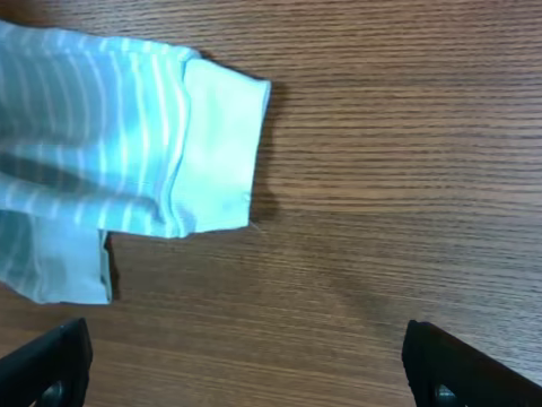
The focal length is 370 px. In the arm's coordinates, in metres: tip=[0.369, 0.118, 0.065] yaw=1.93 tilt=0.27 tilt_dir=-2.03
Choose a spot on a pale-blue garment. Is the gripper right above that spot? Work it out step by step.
Pale-blue garment: pixel (79, 135)
Where the gripper would land: (286, 241)
Gap right in the image ≈ -0.097 m
Gap up in the image ≈ 0.047 m
Image right, in the arm's axes = (cos(yaw), sin(yaw)) = (cos(1.93), sin(1.93)) = (-0.352, 0.936)
Image up, in the arm's axes = (-sin(yaw), cos(yaw)) = (-0.936, -0.352)
Move = gap right × image right + gap up × image up = -0.097 × (-0.352, 0.936) + 0.047 × (-0.936, -0.352) = (-0.010, -0.107) m
Target = tip + move = (0.369, 0.118) + (-0.010, -0.107) = (0.359, 0.011) m
Length of the move = √((-0.010)² + (-0.107)²) = 0.107 m
Lined up (within 0.02 m)? 0.107 ≥ 0.02, so no
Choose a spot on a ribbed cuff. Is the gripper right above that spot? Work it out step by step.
Ribbed cuff: pixel (229, 96)
Where the gripper would land: (286, 241)
Gap right in the image ≈ -0.024 m
Gap up in the image ≈ 0.064 m
Image right, in the arm's axes = (cos(yaw), sin(yaw)) = (cos(1.93), sin(1.93)) = (-0.352, 0.936)
Image up, in the arm's axes = (-sin(yaw), cos(yaw)) = (-0.936, -0.352)
Move = gap right × image right + gap up × image up = -0.024 × (-0.352, 0.936) + 0.064 × (-0.936, -0.352) = (-0.051, -0.045) m
Target = tip + move = (0.369, 0.118) + (-0.051, -0.045) = (0.318, 0.073) m
Length of the move = √((-0.051)² + (-0.045)²) = 0.068 m
Lined up (within 0.02 m)? 0.068 ≥ 0.02, so no
